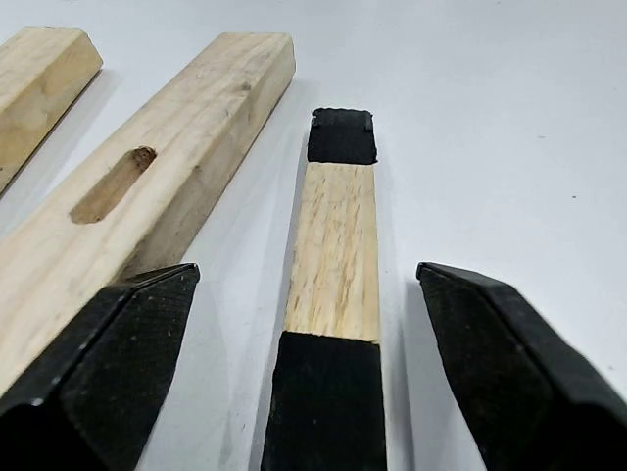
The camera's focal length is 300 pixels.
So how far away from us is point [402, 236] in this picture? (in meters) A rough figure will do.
0.12
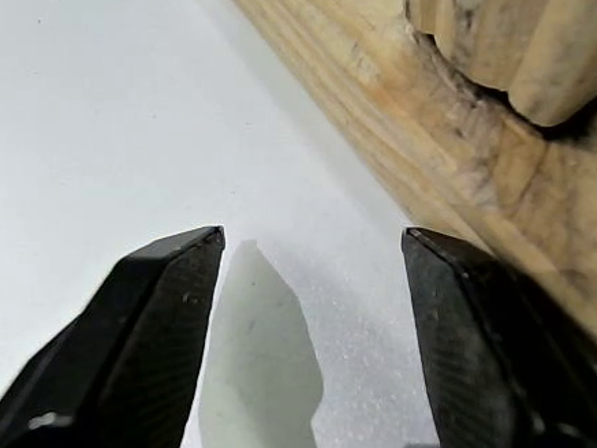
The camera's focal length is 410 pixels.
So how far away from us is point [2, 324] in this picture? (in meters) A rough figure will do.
0.12
